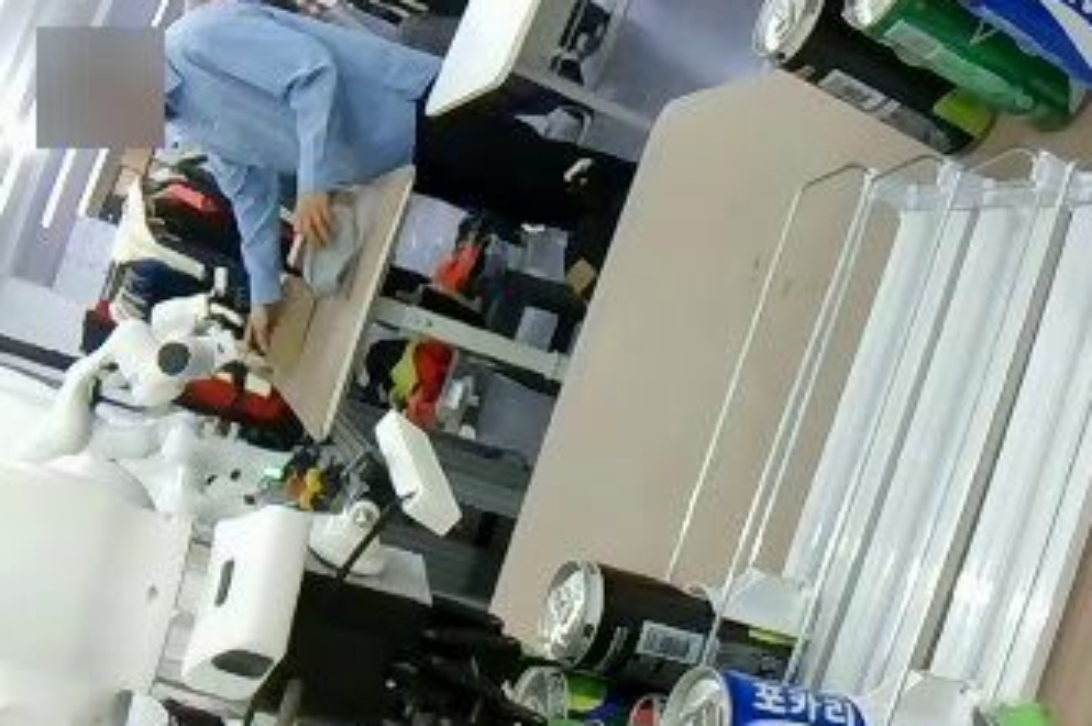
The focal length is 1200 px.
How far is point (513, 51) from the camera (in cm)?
168.8
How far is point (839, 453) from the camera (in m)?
0.695
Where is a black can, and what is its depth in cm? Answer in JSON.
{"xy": [806, 41], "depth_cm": 60.4}
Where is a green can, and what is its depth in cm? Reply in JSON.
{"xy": [902, 8], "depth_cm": 55.5}
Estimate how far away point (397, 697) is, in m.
0.537
